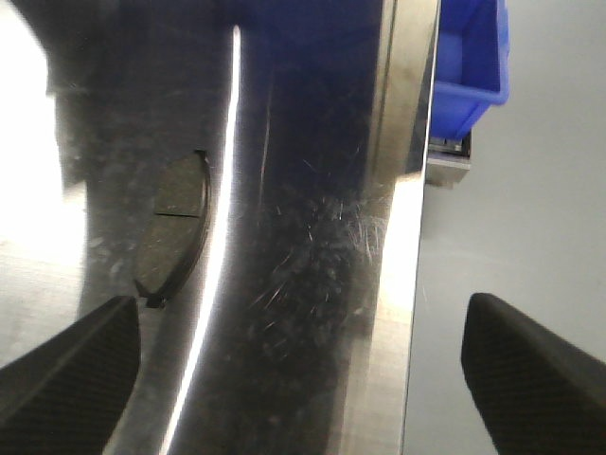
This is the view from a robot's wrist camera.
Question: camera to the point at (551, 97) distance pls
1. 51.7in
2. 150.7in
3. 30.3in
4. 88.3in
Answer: 1

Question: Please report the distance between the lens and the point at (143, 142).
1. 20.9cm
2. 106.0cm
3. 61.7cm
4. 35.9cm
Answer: 4

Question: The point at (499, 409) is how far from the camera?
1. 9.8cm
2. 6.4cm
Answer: 1

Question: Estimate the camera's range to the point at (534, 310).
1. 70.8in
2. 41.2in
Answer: 2

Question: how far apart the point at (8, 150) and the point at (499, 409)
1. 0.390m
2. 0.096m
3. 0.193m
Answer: 1

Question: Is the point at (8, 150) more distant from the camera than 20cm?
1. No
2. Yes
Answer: 2

